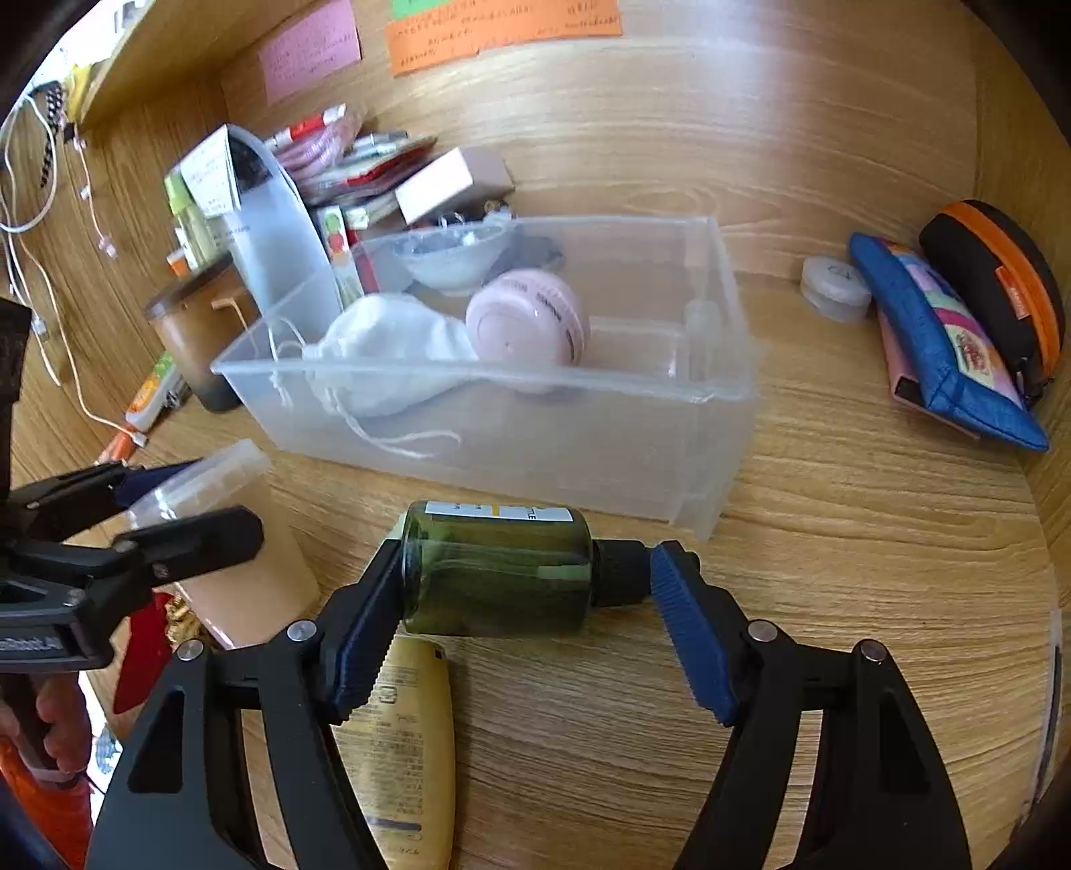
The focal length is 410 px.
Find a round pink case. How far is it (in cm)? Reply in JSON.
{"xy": [526, 315], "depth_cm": 17.9}
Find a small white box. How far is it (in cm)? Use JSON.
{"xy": [462, 177], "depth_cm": 26.0}
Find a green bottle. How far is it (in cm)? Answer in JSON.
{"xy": [481, 569], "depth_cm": 10.1}
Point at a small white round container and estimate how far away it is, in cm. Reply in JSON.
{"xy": [831, 285], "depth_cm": 23.5}
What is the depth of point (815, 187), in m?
0.223
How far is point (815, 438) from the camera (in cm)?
17.8
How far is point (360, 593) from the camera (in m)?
0.084
